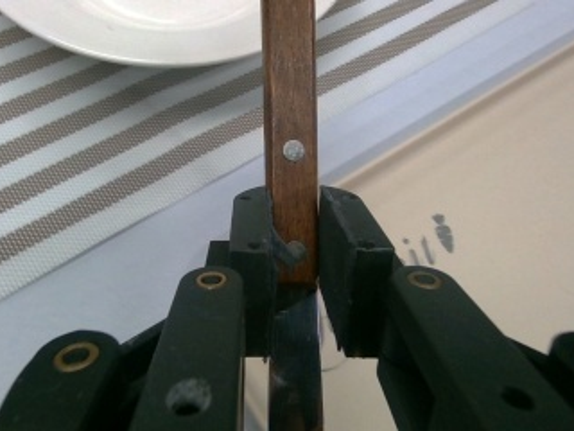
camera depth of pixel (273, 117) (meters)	0.096
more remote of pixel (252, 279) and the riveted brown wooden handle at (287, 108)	riveted brown wooden handle at (287, 108)
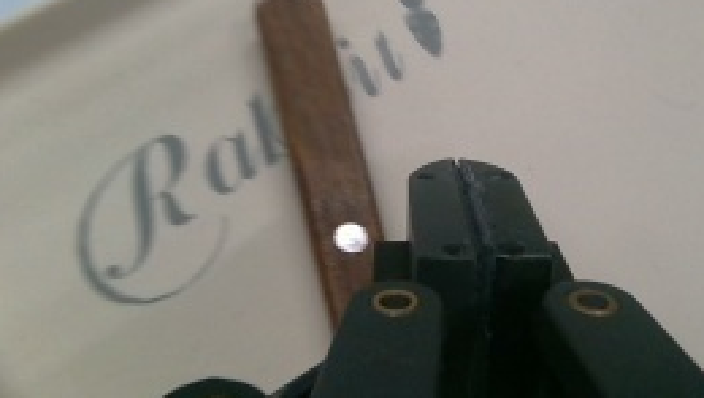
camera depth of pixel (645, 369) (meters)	0.060
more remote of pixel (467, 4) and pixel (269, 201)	pixel (467, 4)
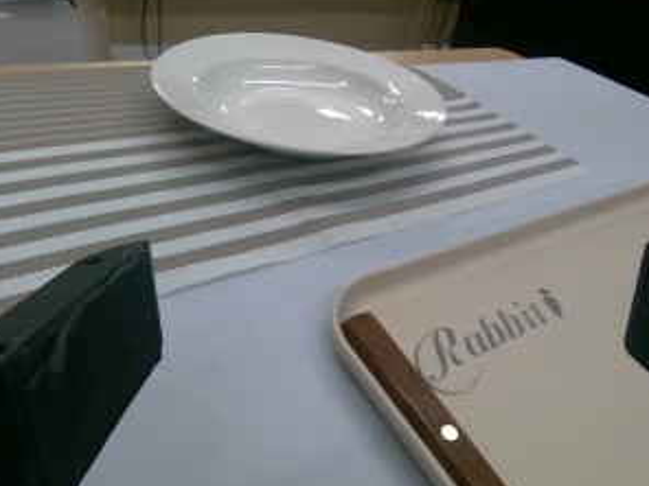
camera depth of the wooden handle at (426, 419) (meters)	0.169
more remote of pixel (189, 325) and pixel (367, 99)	pixel (367, 99)
